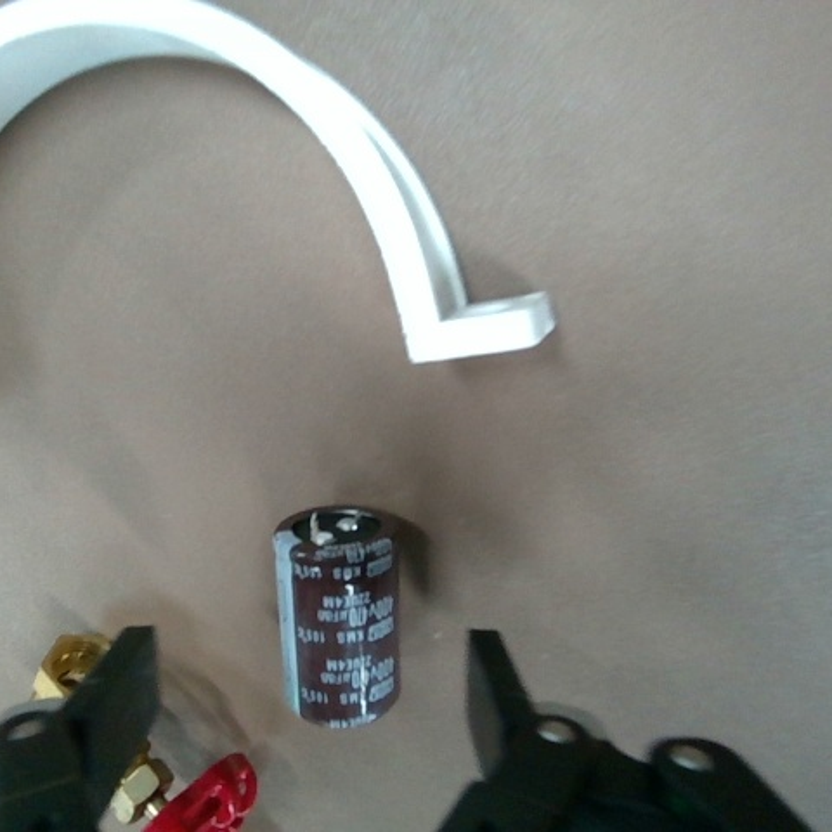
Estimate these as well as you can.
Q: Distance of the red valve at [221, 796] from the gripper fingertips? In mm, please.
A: 52 mm
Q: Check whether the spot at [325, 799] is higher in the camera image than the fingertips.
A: no
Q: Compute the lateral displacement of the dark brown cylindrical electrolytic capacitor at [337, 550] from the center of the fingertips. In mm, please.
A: 7 mm to the right
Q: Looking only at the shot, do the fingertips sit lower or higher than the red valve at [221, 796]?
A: higher
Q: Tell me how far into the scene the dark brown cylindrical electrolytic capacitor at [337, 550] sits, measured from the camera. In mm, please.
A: 155 mm
